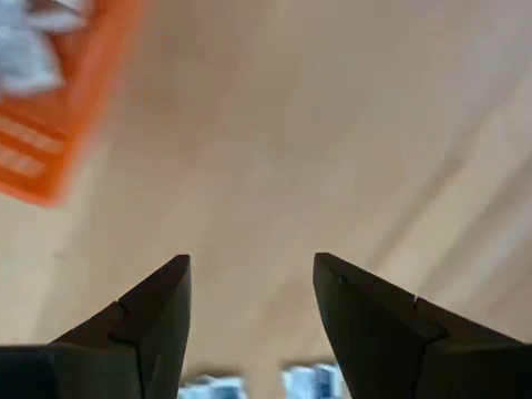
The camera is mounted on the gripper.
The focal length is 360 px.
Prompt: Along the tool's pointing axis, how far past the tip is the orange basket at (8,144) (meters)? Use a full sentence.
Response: Only counting the approach direction, the orange basket is forward of the fingertip plane by 0.061m.

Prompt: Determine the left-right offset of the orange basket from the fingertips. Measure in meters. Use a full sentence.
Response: The lateral shift required before the jaws line up with the orange basket is 0.103m left.

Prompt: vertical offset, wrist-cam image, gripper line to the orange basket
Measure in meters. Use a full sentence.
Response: In gripper coordinates, the vertical delta from the gripper's pointing axis to the orange basket is 0.026m up.

